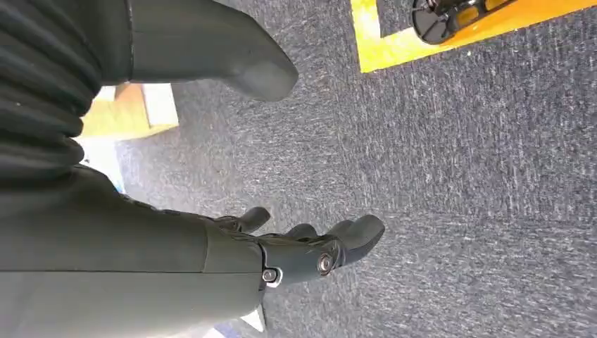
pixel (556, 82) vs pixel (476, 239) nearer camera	pixel (556, 82)
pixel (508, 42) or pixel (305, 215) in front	pixel (508, 42)
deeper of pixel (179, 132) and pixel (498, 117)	pixel (179, 132)
